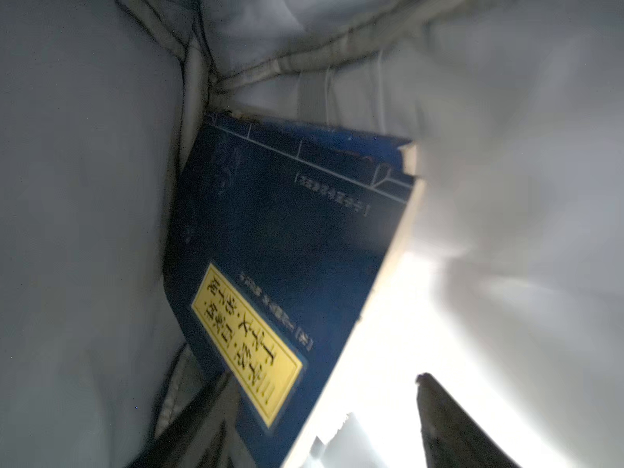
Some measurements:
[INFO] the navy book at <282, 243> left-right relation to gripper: Left
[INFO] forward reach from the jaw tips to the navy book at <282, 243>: 55 millimeters
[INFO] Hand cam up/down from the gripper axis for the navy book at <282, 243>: Up
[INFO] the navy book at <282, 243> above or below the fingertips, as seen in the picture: Above
